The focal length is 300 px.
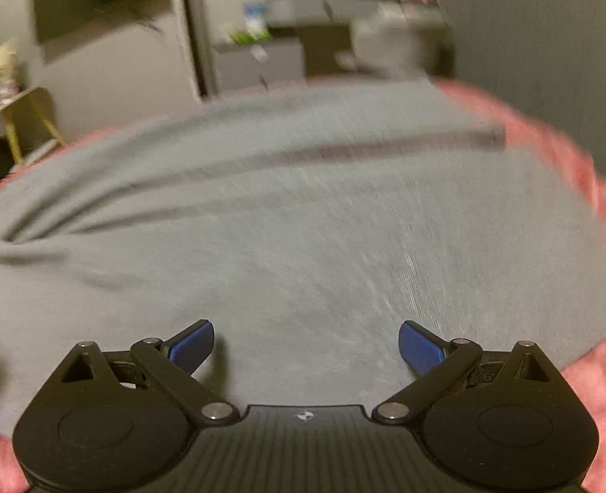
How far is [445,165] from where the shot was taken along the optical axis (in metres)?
0.225

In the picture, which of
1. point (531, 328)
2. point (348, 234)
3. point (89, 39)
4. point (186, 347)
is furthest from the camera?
point (89, 39)

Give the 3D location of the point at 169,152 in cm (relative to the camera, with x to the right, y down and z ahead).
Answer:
(-13.3, -9.5, 27.0)

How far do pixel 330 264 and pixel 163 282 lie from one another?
4.14 inches

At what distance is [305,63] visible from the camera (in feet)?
4.125

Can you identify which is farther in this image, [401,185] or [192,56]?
[192,56]

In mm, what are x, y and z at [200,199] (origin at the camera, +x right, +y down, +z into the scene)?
(-80, -37, 223)

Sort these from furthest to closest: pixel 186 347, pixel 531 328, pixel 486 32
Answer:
1. pixel 486 32
2. pixel 531 328
3. pixel 186 347

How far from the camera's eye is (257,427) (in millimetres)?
51

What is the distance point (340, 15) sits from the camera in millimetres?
1087

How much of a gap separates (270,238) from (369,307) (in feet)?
0.253

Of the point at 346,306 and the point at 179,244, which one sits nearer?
the point at 346,306

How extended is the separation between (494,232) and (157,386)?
204 mm

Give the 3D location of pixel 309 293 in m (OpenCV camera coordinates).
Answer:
(0.003, 0.025, 0.162)

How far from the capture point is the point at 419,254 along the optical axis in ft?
0.559

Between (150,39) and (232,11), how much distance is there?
0.543 metres

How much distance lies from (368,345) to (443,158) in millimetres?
179

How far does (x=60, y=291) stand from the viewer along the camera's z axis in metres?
0.174

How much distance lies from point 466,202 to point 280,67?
1351 millimetres

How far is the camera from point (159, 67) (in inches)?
58.11

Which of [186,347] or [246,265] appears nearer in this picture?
[186,347]

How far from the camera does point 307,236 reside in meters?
0.189

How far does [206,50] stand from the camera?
129.2 centimetres
